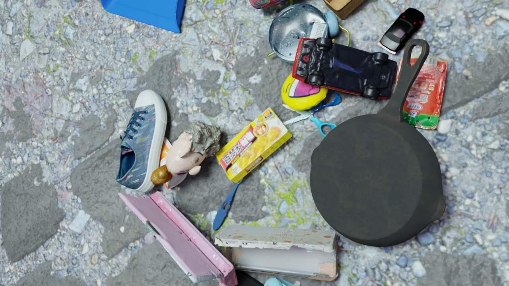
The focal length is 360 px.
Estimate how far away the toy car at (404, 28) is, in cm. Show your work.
Endpoints: (419, 10), (385, 49)
Real size ≈ 9.4 cm
Size in pixels = √((419 - 385)² + (49 - 10)²) = 52 px
Distance = focal length · real size / size in pixels = 360 · 9.4 / 52 = 65.1 cm
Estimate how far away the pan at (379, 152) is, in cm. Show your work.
Endpoints: (407, 42), (426, 226)
Real size ≈ 30.8 cm
Size in pixels = √((426 - 407)² + (226 - 42)²) = 185 px
Distance = focal length · real size / size in pixels = 360 · 30.8 / 185 = 59.9 cm
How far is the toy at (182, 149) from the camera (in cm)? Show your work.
Endpoints: (212, 125), (159, 184)
Real size ≈ 15.9 cm
Size in pixels = √((212 - 159)² + (184 - 125)²) = 79 px
Distance = focal length · real size / size in pixels = 360 · 15.9 / 79 = 72.5 cm
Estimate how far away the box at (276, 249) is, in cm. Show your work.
Endpoints: (214, 244), (337, 251)
Real size ≈ 22.7 cm
Size in pixels = √((337 - 214)² + (251 - 244)²) = 123 px
Distance = focal length · real size / size in pixels = 360 · 22.7 / 123 = 66.4 cm
